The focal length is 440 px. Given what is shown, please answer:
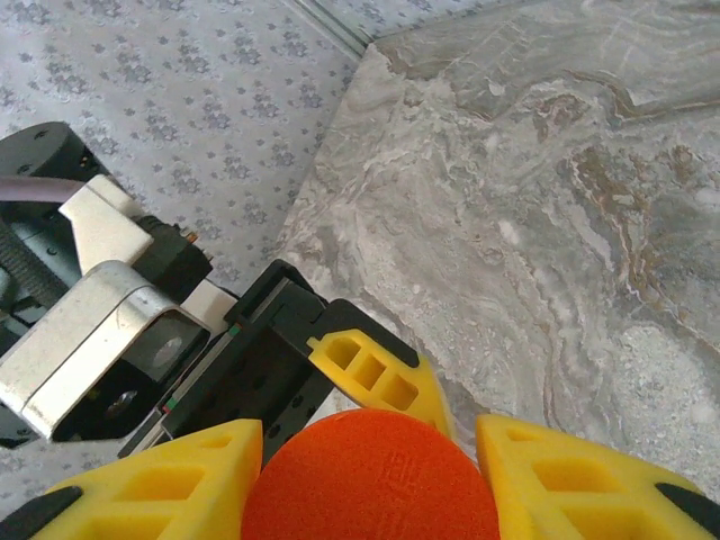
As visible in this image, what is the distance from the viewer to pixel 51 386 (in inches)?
3.95

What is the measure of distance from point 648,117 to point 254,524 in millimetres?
396

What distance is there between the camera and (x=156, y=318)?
0.11 metres

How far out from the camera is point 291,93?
0.77m

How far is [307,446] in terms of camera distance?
3.24 inches

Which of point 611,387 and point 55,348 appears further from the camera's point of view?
point 611,387

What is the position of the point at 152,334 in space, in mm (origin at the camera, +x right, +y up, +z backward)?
(-54, -17, -114)

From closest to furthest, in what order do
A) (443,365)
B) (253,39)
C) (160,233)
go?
(160,233) < (443,365) < (253,39)

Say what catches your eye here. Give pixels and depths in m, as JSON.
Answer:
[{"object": "cap", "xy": [371, 478], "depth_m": 0.079}]

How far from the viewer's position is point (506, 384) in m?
0.36

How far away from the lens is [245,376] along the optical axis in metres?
0.17

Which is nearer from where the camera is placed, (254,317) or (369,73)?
(254,317)

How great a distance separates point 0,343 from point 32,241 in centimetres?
5.9

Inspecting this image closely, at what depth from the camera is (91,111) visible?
621 millimetres

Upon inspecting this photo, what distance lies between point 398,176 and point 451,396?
28.8 cm

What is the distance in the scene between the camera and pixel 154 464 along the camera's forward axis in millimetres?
71

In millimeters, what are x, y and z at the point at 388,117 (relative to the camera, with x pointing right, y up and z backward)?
(39, 217, -623)

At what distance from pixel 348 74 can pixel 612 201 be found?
1.988ft
